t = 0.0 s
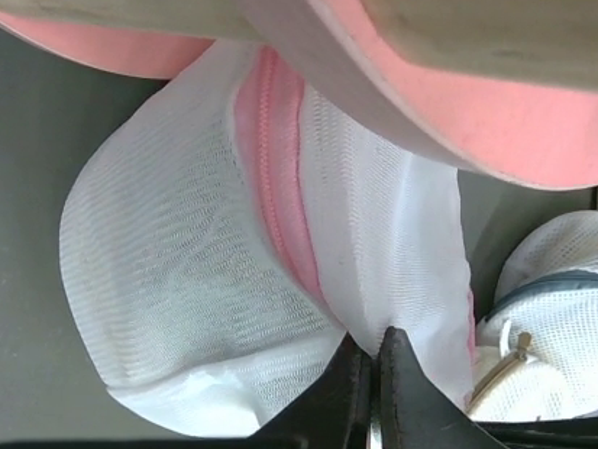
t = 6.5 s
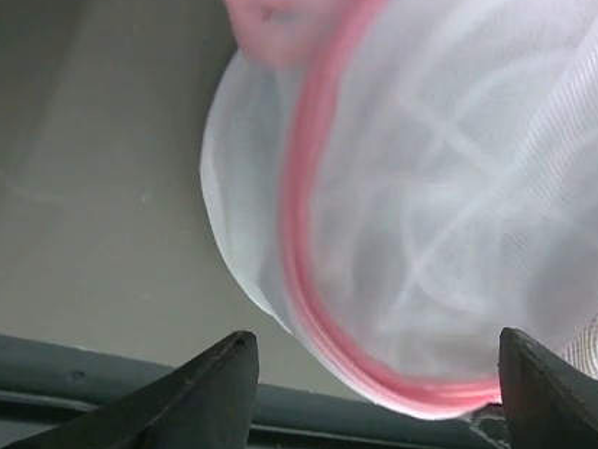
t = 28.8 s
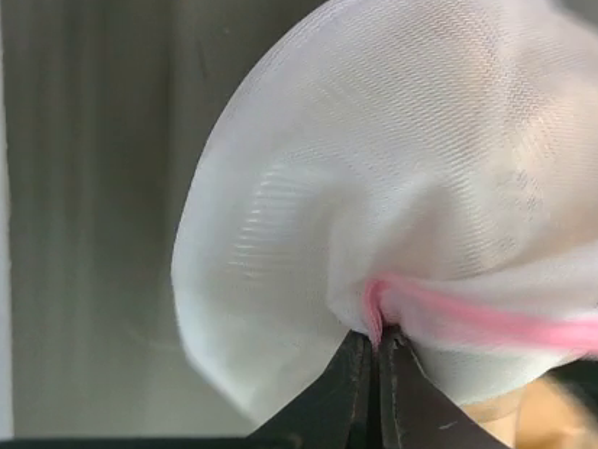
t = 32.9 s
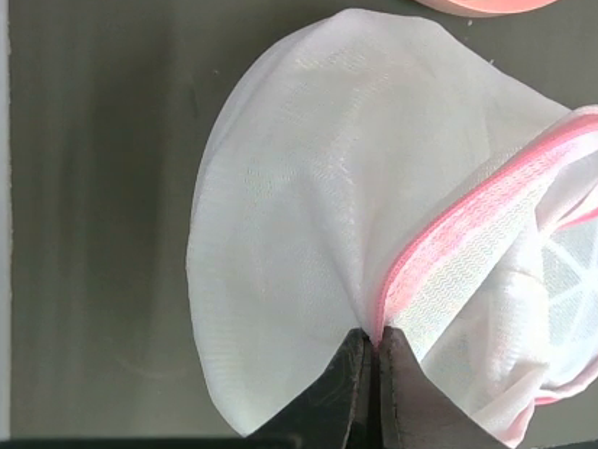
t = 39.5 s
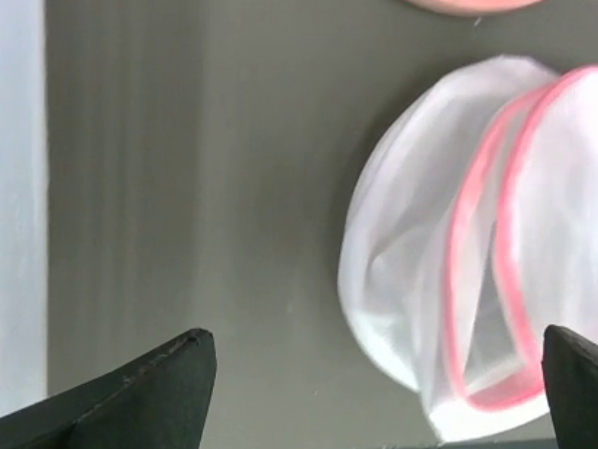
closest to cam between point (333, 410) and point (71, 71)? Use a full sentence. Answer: Between point (71, 71) and point (333, 410), the nearer to the camera turns out to be point (71, 71).
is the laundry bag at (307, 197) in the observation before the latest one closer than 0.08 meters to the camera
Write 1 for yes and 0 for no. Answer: 0
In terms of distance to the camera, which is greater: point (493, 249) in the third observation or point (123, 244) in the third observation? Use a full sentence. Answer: Given point (493, 249) in the third observation and point (123, 244) in the third observation, the farther one from the lens is point (123, 244) in the third observation.
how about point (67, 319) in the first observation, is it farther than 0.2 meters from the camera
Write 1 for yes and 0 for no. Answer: 1
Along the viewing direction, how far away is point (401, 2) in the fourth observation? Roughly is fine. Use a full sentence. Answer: Point (401, 2) in the fourth observation sits 0.24 meters from the camera.
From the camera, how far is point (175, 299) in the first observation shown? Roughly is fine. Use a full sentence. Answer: Point (175, 299) in the first observation shown lies at roughly 0.19 meters from the camera.
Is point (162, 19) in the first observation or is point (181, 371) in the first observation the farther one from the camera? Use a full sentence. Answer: Of point (162, 19) in the first observation and point (181, 371) in the first observation, the one sitting further away is point (181, 371) in the first observation.
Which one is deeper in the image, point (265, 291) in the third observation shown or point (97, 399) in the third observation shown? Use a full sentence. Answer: Given point (97, 399) in the third observation shown and point (265, 291) in the third observation shown, the farther one from the lens is point (97, 399) in the third observation shown.
